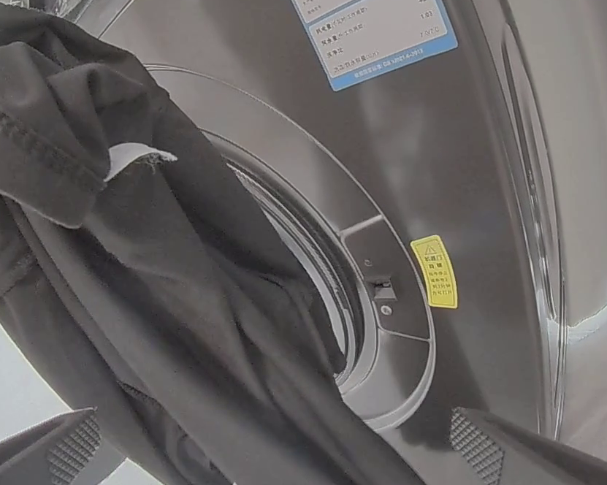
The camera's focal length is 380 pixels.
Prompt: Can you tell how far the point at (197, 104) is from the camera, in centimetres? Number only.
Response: 24.6

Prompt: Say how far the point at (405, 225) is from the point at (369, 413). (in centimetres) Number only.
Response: 24.5

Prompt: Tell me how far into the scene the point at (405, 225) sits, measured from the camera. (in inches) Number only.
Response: 8.6

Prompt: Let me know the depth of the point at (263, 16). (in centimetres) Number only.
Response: 17.9

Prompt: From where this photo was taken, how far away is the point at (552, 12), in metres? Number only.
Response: 0.415

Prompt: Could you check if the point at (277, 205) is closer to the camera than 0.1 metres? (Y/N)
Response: N.

